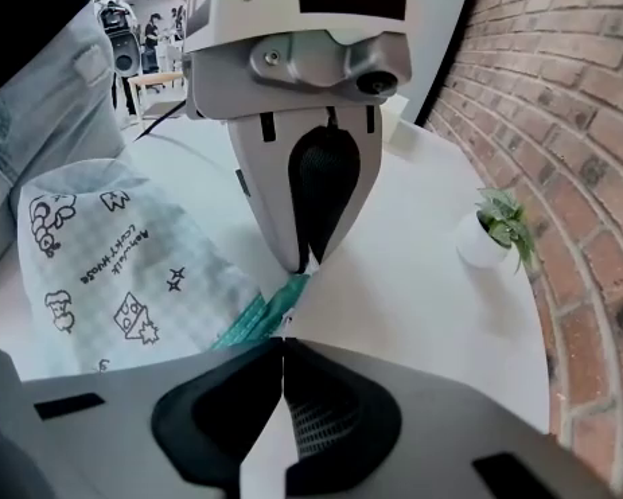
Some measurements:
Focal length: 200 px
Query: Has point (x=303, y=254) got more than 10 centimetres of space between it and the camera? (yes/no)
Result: yes
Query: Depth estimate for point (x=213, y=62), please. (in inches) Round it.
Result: 2 inches
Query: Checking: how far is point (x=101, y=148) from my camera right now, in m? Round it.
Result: 0.16 metres
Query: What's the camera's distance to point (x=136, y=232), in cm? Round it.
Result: 10 centimetres
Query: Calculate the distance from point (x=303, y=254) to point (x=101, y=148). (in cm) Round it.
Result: 29 centimetres
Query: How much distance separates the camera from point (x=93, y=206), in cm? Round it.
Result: 8 centimetres
